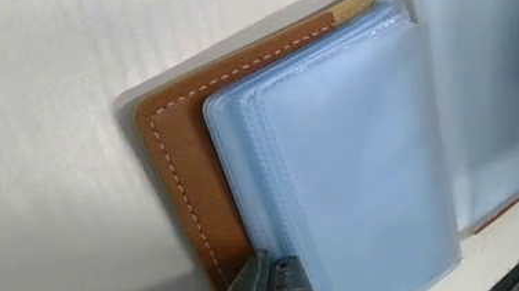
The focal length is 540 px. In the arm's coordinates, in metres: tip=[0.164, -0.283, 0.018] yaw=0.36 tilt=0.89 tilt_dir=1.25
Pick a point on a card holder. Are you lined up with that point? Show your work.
Card holder: at (327, 141)
Going straight down, the gripper lands at: (264, 261)
Error right in the picture ≈ 0.010 m
Error up in the picture ≈ 0.035 m
Picture right, in the arm's axes = (cos(yaw), sin(yaw)) = (cos(0.36), sin(0.36)) = (0.936, 0.352)
Picture up, in the arm's axes = (-sin(yaw), cos(yaw)) = (-0.352, 0.936)
Move = error right * picture right + error up * picture up = 0.010 * (0.936, 0.352) + 0.035 * (-0.352, 0.936) = (-0.003, 0.036) m
Goal = tip + move = (0.164, -0.283) + (-0.003, 0.036) = (0.161, -0.247) m
Distance to move = sqrt((-0.003)^2 + 0.036^2) = 0.036 m
Lined up (within 0.02 m)? 0.036 >= 0.02, so no
